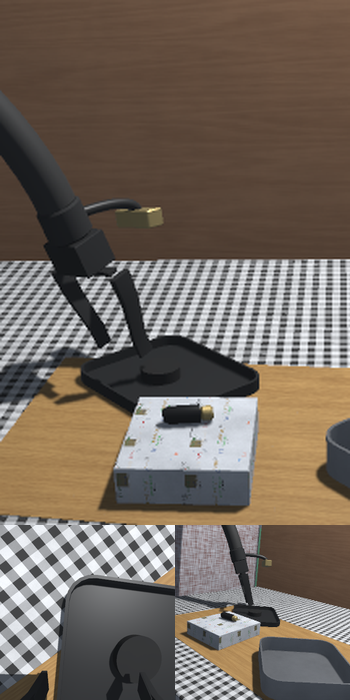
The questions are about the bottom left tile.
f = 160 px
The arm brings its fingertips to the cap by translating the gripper 4.7 cm right, 1.0 cm up and 2.5 cm forward.
